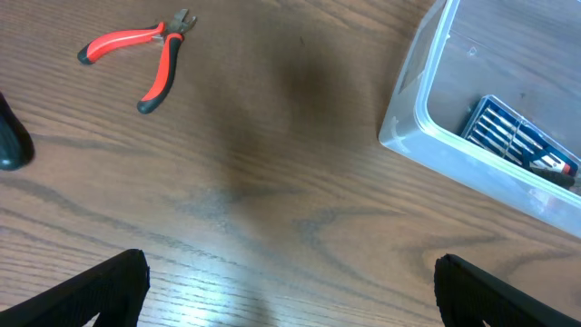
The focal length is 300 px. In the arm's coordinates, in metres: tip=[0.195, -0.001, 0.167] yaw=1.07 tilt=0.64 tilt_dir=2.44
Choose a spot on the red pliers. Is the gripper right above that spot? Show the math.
Red pliers: at (120, 39)
Where the gripper would land: (261, 232)
Gap right in the picture ≈ -0.135 m
Gap up in the picture ≈ 0.174 m
Picture right, in the arm's axes = (cos(yaw), sin(yaw)) = (cos(1.07), sin(1.07)) = (0.480, 0.877)
Picture up, in the arm's axes = (-sin(yaw), cos(yaw)) = (-0.877, 0.480)
Move = gap right × picture right + gap up × picture up = -0.135 × (0.480, 0.877) + 0.174 × (-0.877, 0.480) = (-0.217, -0.035) m
New position = tip + move = (0.195, -0.001) + (-0.217, -0.035) = (-0.022, -0.036) m
Length of the move = √((-0.217)² + (-0.035)²) = 0.220 m
Lined up (within 0.02 m)? 0.220 ≥ 0.02, so no
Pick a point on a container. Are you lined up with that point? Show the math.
Container: at (495, 48)
Where the gripper would land: (261, 232)
Gap right in the picture ≈ 0.260 m
Gap up in the picture ≈ 0.205 m
Picture right, in the arm's axes = (cos(yaw), sin(yaw)) = (cos(1.07), sin(1.07)) = (0.480, 0.877)
Picture up, in the arm's axes = (-sin(yaw), cos(yaw)) = (-0.877, 0.480)
Move = gap right × picture right + gap up × picture up = 0.260 × (0.480, 0.877) + 0.205 × (-0.877, 0.480) = (-0.055, 0.326) m
New position = tip + move = (0.195, -0.001) + (-0.055, 0.326) = (0.140, 0.325) m
Length of the move = √((-0.055)² + 0.326²) = 0.331 m
Lined up (within 0.02 m)? 0.331 ≥ 0.02, so no
